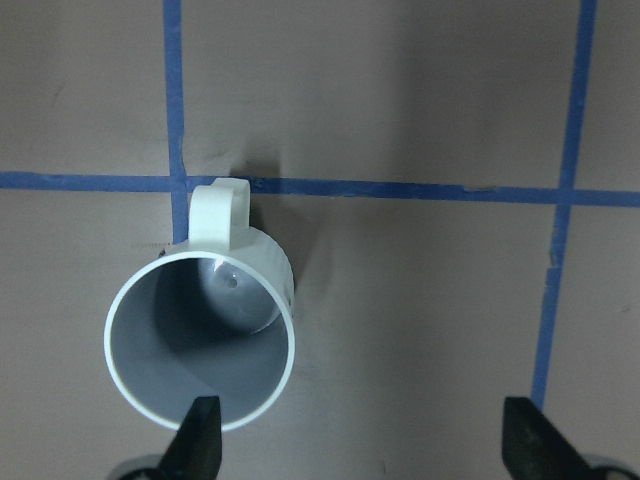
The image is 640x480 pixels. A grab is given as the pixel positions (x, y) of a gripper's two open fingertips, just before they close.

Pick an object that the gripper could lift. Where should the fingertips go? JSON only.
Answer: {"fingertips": [[131, 265], [300, 365]]}

